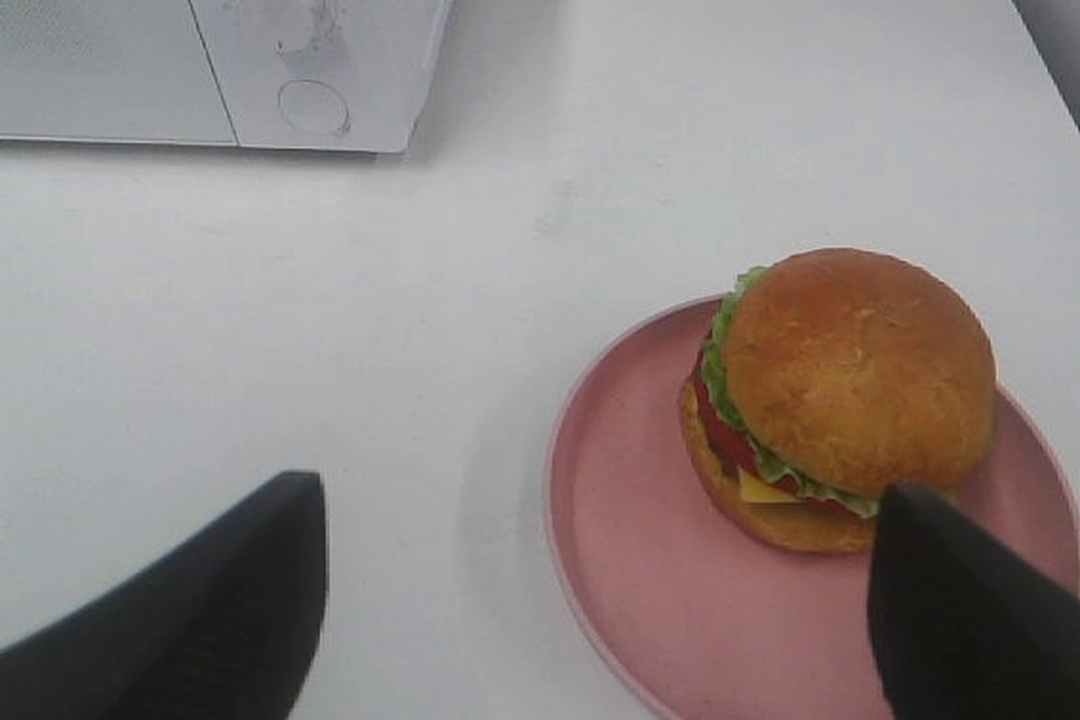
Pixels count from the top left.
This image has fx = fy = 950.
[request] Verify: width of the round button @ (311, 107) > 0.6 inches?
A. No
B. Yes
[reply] B.
